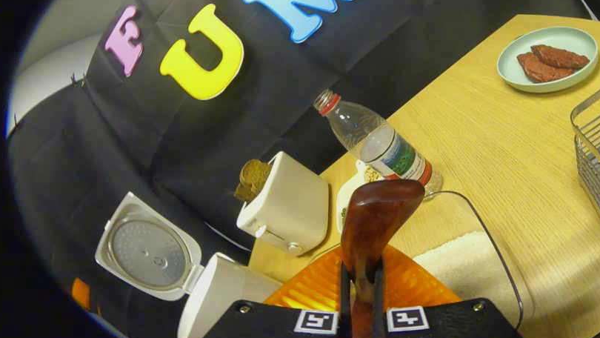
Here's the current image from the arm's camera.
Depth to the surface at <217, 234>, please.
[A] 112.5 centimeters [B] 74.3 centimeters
A
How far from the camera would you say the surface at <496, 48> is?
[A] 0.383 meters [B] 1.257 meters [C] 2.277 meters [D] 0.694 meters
A
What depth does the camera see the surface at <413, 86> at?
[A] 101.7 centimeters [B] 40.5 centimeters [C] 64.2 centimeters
C
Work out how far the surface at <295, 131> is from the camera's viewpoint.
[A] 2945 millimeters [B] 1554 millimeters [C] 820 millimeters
C
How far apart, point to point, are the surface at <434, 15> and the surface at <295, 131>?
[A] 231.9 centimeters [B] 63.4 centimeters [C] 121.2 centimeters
B
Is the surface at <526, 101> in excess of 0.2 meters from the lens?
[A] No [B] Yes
B
